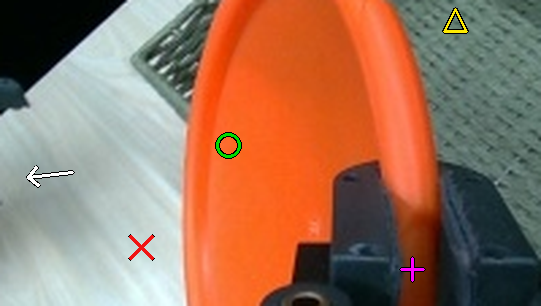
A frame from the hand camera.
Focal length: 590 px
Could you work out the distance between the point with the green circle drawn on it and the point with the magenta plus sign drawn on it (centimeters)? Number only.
12.5
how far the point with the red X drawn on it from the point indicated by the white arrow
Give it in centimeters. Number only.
15.6
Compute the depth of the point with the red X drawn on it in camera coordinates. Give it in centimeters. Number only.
46.3
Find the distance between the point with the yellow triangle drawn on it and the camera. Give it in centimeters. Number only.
43.8
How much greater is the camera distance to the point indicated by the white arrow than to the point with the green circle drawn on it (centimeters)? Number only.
35.2
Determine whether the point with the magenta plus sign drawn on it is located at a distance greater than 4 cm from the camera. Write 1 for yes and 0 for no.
1
